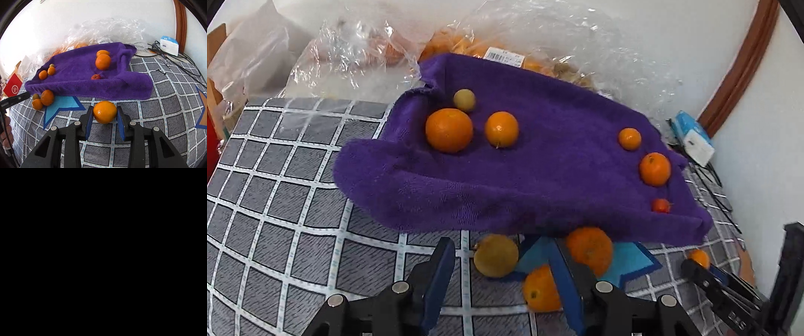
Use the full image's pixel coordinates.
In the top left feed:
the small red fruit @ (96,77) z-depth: 16.3 cm.
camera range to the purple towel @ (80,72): 21.8 cm.
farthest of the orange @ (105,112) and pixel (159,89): Pixel (159,89).
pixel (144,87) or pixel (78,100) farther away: Pixel (78,100).
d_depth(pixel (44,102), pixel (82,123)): 7.3 cm.
